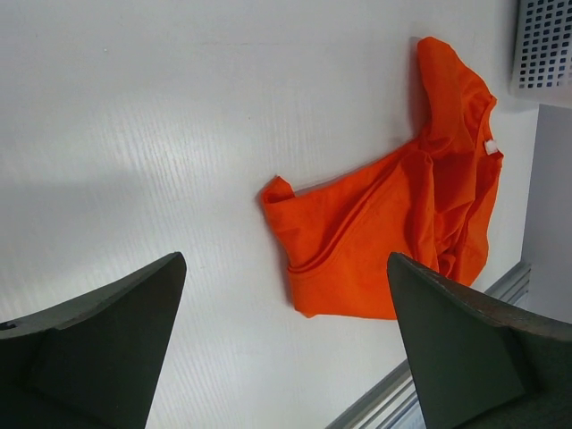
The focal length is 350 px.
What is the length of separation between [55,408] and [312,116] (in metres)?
0.301

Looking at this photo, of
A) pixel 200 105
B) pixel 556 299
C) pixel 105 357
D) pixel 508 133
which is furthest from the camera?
pixel 556 299

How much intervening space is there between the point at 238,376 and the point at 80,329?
289mm

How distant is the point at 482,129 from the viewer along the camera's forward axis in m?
0.514

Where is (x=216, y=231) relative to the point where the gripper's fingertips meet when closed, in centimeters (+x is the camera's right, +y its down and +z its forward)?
(-5.7, -0.8, 14.1)

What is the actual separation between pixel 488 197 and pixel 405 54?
277mm

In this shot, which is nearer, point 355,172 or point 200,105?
point 200,105

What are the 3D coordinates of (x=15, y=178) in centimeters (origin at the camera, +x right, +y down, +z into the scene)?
(-15.9, -2.4, 20.2)

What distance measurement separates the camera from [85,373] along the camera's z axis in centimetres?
7.8

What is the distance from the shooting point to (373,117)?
1.254 feet

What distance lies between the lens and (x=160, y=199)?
25.7cm

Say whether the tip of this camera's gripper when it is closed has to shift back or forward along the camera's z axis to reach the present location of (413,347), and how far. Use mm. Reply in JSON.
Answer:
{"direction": "back", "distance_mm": 30}

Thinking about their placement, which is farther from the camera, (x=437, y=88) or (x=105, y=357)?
(x=437, y=88)

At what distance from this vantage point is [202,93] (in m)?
0.260

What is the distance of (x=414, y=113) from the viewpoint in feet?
1.397

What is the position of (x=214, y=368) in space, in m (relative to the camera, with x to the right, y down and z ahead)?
(-0.067, 0.134, 0.316)

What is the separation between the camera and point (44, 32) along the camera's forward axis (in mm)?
197

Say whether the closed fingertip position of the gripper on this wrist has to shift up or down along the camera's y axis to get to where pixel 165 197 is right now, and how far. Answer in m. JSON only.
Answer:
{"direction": "up", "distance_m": 0.033}

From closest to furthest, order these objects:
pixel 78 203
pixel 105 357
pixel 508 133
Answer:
1. pixel 105 357
2. pixel 78 203
3. pixel 508 133

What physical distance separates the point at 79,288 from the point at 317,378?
11.28 inches

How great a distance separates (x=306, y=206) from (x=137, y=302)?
0.229m

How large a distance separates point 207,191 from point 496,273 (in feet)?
2.192

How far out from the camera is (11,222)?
0.205m

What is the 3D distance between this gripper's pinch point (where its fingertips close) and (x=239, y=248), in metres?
0.163

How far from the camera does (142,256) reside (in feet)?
0.841

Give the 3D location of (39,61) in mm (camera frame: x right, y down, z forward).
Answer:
(-142, -91, 198)
